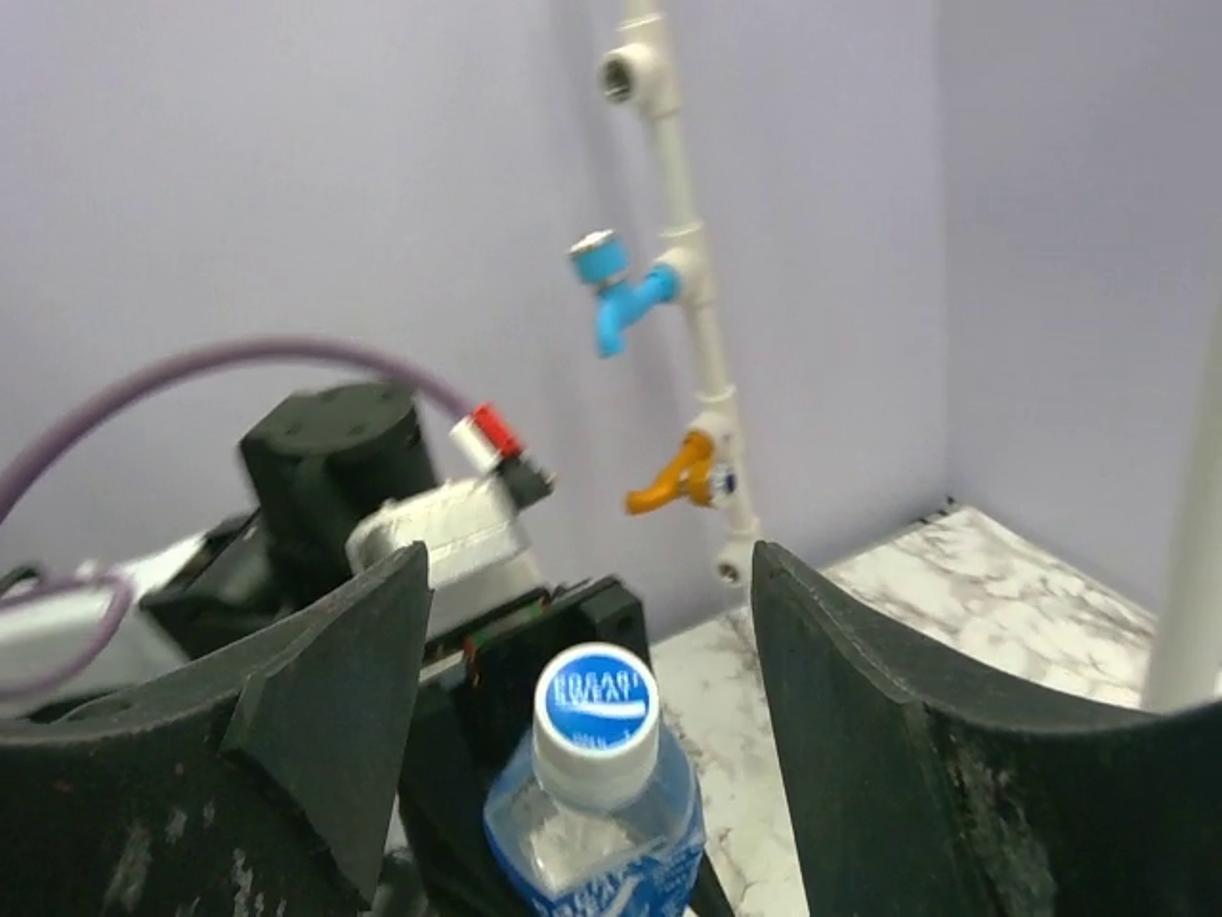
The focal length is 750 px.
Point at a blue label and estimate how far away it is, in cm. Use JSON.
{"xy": [600, 698], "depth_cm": 17.1}
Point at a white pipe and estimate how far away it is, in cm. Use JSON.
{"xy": [1186, 654], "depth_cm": 30.9}
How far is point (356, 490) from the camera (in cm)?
27.4
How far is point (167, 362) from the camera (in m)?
0.601
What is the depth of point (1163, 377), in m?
0.661
